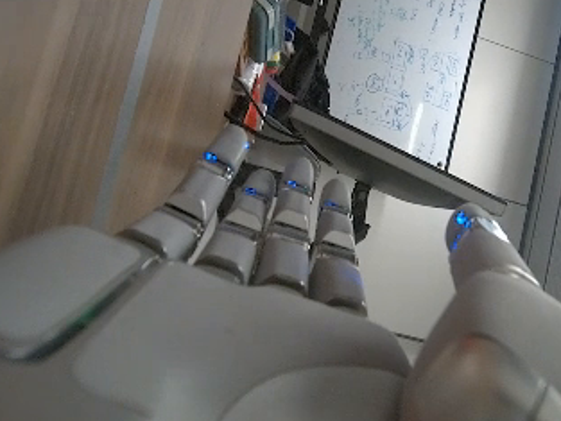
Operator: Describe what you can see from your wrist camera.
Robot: My grey robotic hand fills the lower part of the view, with its fingers stretched out and small blue lights glowing on them. Beyond it, a board covered in handwriting appears at a tilt, near a cluttered area with dark cables. A brown wood-grain surface takes up the upper left, and pale panels are on the right.
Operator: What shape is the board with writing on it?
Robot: It looks rectangular.
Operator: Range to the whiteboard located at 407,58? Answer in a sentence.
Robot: That's 193.2 centimetres.
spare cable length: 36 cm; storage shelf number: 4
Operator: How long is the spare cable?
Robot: 36 cm
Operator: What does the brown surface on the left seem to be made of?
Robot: It seems to be made of wood or a wood-look laminate.
